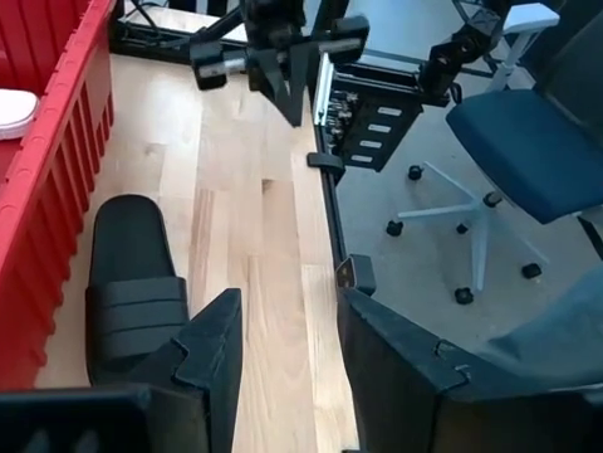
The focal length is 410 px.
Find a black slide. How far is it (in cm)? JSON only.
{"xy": [137, 306], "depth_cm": 38.4}
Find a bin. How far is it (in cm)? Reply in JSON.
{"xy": [25, 44], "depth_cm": 53.0}
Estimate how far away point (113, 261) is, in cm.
43.9
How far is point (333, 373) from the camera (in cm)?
44.6
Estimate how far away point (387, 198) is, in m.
1.84
